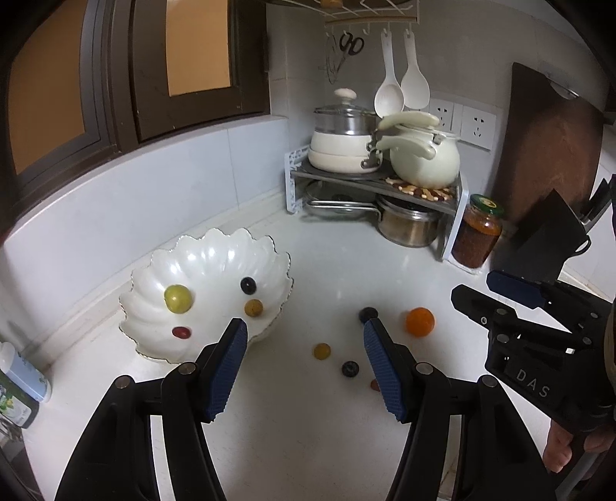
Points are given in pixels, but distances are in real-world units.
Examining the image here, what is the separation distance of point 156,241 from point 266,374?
1.086 ft

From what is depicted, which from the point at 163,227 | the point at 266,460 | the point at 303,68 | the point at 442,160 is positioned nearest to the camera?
the point at 266,460

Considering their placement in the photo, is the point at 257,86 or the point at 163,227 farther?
the point at 257,86

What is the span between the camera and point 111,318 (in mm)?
339

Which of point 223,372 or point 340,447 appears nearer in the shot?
point 223,372

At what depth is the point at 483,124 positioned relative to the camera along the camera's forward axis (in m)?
0.356

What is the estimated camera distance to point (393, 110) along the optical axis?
40.4 cm

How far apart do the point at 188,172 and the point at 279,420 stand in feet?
1.462

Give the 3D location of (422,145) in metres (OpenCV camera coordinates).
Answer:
(0.194, -0.192, 0.324)

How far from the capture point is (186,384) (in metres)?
0.065

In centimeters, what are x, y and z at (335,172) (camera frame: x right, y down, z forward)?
(6.5, -19.3, 48.2)

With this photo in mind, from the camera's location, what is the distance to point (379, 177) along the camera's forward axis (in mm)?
465

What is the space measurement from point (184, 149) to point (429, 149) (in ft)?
1.439

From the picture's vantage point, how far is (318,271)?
44.2 centimetres

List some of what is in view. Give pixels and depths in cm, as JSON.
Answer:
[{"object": "scalloped white bowl", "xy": [216, 270], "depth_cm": 42.7}, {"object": "counter", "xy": [308, 443], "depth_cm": 21.0}, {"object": "orange fruit", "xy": [420, 321], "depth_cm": 30.6}, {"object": "small yellow fruit", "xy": [322, 352], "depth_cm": 29.4}]

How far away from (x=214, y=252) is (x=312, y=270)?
0.629 ft

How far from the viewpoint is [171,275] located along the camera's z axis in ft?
1.285

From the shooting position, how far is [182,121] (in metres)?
0.389
